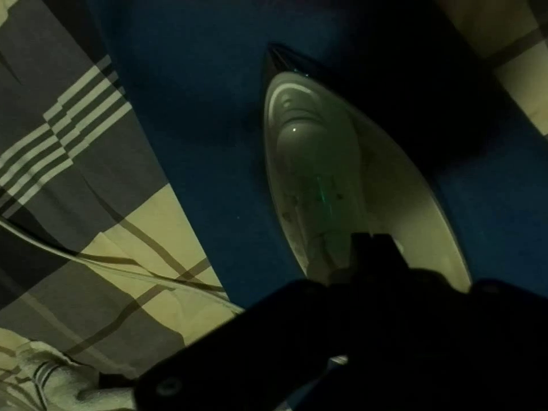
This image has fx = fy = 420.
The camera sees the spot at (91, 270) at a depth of 40.3 centimeters.
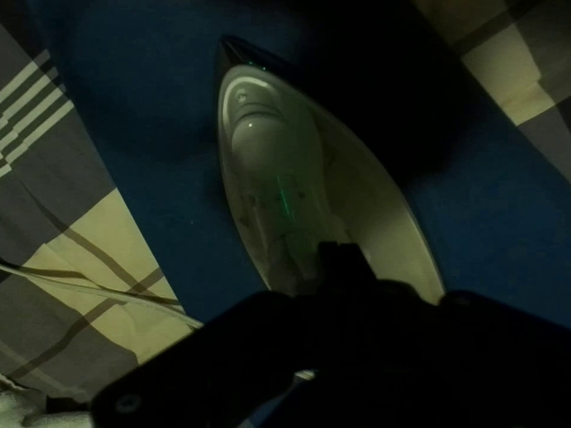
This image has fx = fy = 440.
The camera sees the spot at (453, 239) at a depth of 32.3 centimeters.
